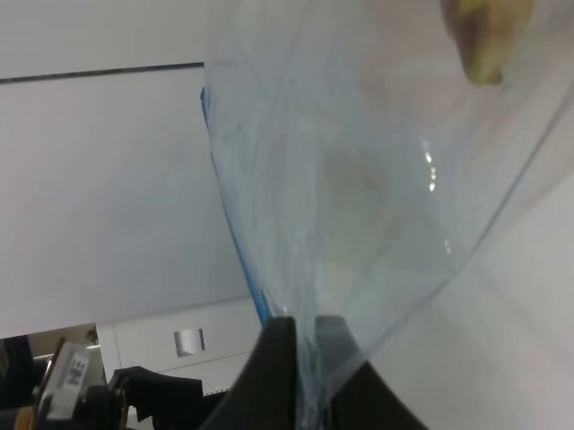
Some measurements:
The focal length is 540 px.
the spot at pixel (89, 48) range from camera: 0.506 meters
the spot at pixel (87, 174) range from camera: 0.562 meters
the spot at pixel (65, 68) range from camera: 0.512 meters
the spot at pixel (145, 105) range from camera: 0.543 meters
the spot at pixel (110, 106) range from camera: 0.538 meters
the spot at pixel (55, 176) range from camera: 0.558 meters
